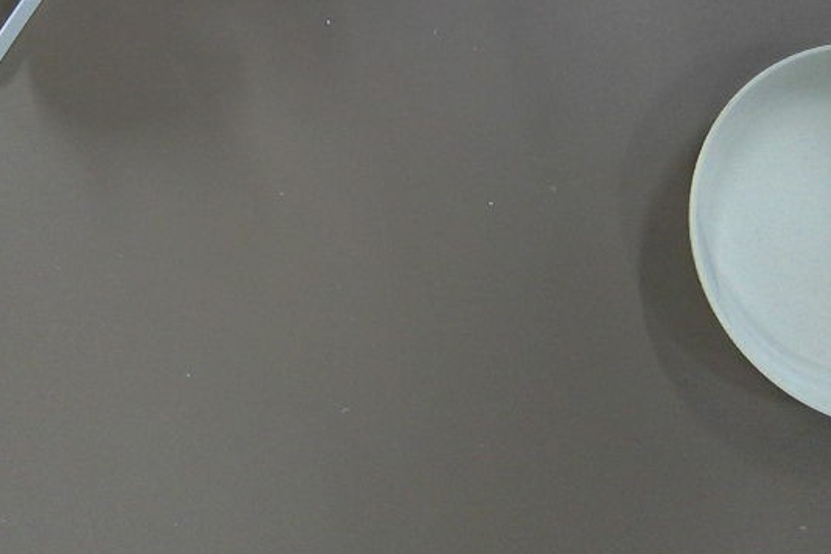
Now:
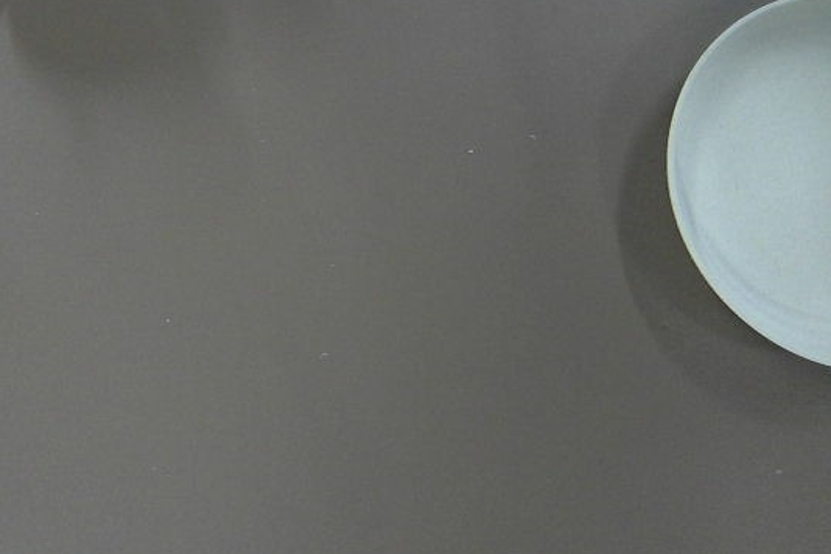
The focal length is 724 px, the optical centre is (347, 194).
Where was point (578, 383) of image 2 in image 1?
[599, 438]
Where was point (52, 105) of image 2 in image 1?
[72, 156]
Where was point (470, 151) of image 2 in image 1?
[490, 202]
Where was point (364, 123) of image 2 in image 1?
[384, 174]
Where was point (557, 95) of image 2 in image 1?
[577, 145]
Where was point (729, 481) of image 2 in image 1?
[752, 538]
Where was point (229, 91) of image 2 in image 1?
[248, 142]
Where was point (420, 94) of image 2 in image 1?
[440, 144]
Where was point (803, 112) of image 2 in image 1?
[826, 162]
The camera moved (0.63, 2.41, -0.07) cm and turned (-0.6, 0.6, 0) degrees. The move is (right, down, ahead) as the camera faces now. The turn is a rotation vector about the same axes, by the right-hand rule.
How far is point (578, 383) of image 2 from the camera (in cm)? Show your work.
Same point in image 1: (599, 438)
Lens distortion: small
With the camera's turn undone = (599, 438) rotated by (0.6, -0.6, 0) degrees = (590, 429)
Shift in y = 429 − 383 = 46 px
Pixels from centre = 429 − 194 = 235 px
Depth = (focal length × move down − pixels from centre × move ahead) ÷ shift = (724 × 2.41 − 235 × (-0.07)) ÷ 46 = (1744.84 − (-16.45)) ÷ 46 = 1761.29 ÷ 46 = 38.3 cm
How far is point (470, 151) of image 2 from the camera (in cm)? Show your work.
Same point in image 1: (490, 202)
Lens distortion: small
With the camera's turn undone = (490, 202) rotated by (0.6, -0.6, 0) degrees = (482, 194)
Shift in y = 194 − 151 = 43 px
Pixels from centre = 194 − 194 = 0 px
Depth = (focal length × move down − pixels from centre × move ahead) ÷ shift = (724 × 2.41 − 0 × (-0.07)) ÷ 43 = (1744.84 − 0) ÷ 43 = 1744.84 ÷ 43 = 40.6 cm
